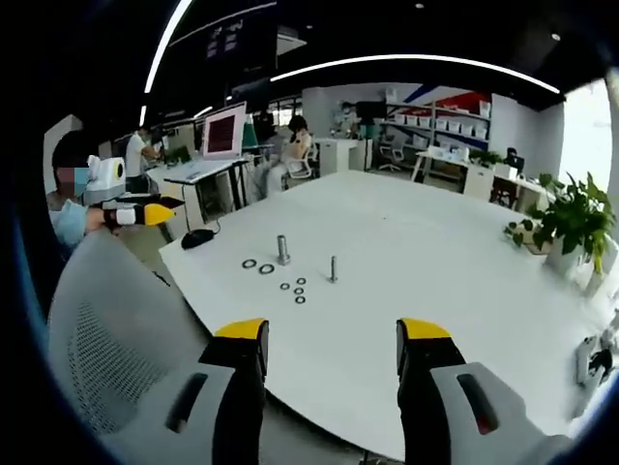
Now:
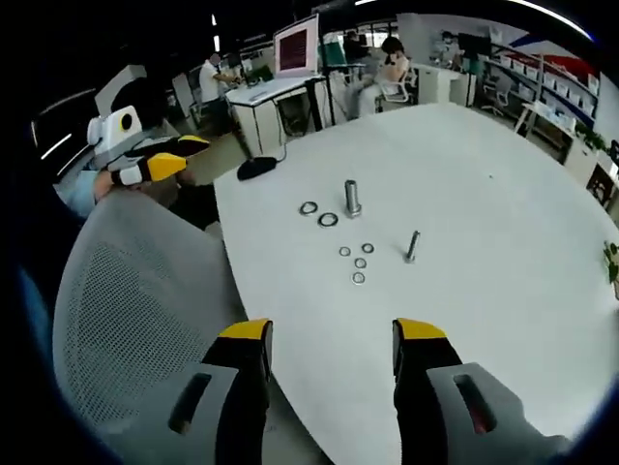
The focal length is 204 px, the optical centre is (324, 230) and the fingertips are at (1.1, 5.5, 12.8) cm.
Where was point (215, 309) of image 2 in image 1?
[189, 346]
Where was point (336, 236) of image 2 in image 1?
[275, 278]
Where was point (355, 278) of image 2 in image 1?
[297, 301]
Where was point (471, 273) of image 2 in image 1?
[383, 278]
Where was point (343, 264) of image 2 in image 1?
[286, 294]
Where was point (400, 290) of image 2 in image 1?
[334, 300]
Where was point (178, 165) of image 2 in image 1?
[167, 215]
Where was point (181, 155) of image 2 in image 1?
[168, 207]
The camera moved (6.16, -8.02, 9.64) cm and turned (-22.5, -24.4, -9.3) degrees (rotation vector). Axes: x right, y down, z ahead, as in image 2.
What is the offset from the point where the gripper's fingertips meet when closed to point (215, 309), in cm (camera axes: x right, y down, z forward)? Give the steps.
Match in image 1: (189, 346)
Lens distortion: too large to triangulate
Depth by eye ≈ 25.9 cm
Right of the camera ≈ -16.4 cm
Down from the camera ≈ 11.9 cm
Offset = (right, down, depth) - fingertips = (-16.4, 11.9, 25.9) - (1.1, 5.5, 12.8) = (-17.5, 6.4, 13.1) cm
Would the fingertips close on that exact spot? no
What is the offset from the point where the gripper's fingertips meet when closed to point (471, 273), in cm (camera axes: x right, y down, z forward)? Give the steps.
Match in image 1: (383, 278)
Lens distortion: too large to triangulate
Depth by eye ≈ 24.3 cm
Right of the camera ≈ 22.1 cm
Down from the camera ≈ 6.5 cm
Offset = (right, down, depth) - fingertips = (22.1, 6.5, 24.3) - (1.1, 5.5, 12.8) = (21.0, 1.0, 11.5) cm
Would the fingertips close on that exact spot? no
